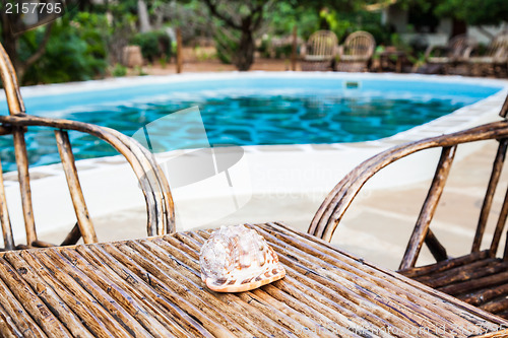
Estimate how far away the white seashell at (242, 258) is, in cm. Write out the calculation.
Edge pixels: (200, 268), (284, 268)
Actual span ~ 17.4 cm
Span in the image = 284 - 200 = 84 px
Focal length ~ 530 px
Distance from the camera = focal length * actual span / span in the image = 530 * 17.4 / 84 = 109.8 cm
